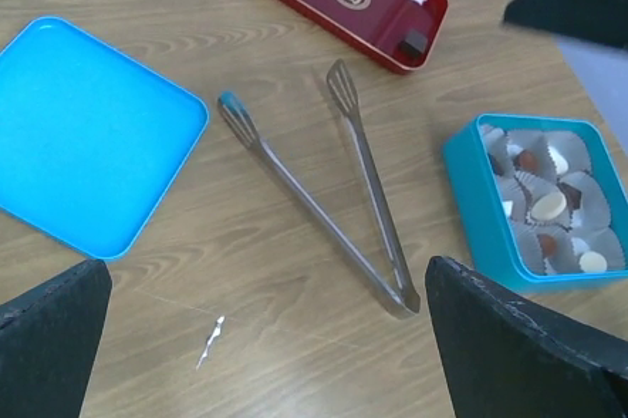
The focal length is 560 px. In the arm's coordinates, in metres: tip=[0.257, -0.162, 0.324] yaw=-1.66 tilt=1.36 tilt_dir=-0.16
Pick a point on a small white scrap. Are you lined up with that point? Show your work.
Small white scrap: at (218, 326)
Where the gripper would land if lowered vertically: (139, 409)
Gap right in the image ~ 0.057 m
Gap up in the image ~ 0.067 m
Image right, in the arm's axes = (cos(yaw), sin(yaw)) = (cos(-1.66), sin(-1.66)) = (-0.089, -0.996)
Image up, in the arm's axes = (-sin(yaw), cos(yaw)) = (0.996, -0.089)
Move = gap right * image right + gap up * image up = 0.057 * (-0.089, -0.996) + 0.067 * (0.996, -0.089) = (0.062, -0.063) m
Target = tip + move = (0.257, -0.162) + (0.062, -0.063) = (0.319, -0.225) m
Distance to move = sqrt(0.062**2 + (-0.063)**2) = 0.088 m
Lined up (within 0.02 m)? 0.088 >= 0.02, so no
